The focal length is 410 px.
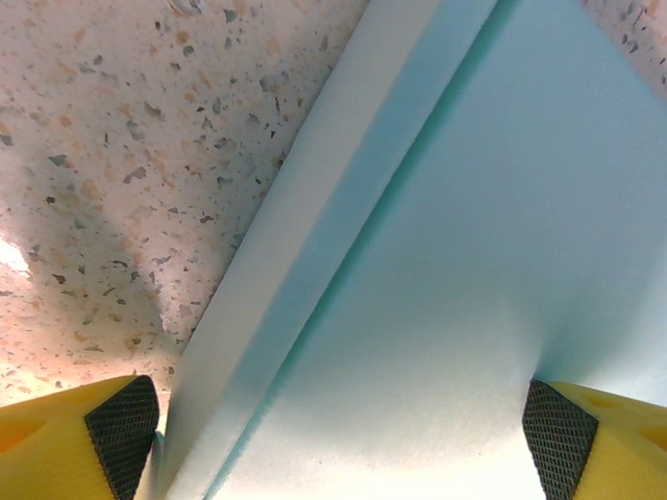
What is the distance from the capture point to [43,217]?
8.3cm

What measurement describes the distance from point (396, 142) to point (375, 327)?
0.036 meters

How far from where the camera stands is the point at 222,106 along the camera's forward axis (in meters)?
0.084

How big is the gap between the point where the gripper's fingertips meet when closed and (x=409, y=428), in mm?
19

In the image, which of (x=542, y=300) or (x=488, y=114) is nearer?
(x=488, y=114)

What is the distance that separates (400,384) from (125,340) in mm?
68

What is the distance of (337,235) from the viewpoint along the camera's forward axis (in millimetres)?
70

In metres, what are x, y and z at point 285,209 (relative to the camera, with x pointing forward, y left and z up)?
(0.081, 0.010, 0.008)

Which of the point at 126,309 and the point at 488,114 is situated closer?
the point at 488,114

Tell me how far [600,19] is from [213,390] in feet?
0.417

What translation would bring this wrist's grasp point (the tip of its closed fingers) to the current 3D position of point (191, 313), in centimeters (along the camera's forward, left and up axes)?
(0.9, 3.7, 1.8)

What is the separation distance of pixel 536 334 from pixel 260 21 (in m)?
0.094

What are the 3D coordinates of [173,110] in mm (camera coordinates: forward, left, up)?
(82, 32, 28)

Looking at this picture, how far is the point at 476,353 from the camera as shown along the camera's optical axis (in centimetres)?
9.4

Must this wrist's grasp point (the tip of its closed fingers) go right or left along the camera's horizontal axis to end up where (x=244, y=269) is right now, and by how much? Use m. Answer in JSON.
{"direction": "left", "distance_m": 0.021}

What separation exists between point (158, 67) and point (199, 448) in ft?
0.243

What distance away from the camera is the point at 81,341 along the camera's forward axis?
0.097m

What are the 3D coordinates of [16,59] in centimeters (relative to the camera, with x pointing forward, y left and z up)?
(7.1, 5.6, 3.4)

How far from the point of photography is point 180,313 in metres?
0.101

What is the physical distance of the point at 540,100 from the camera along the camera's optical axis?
7.6 centimetres

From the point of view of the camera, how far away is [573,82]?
7.7 centimetres

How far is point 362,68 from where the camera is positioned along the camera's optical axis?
0.075 meters

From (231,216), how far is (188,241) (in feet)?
0.038

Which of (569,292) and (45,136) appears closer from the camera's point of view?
(45,136)
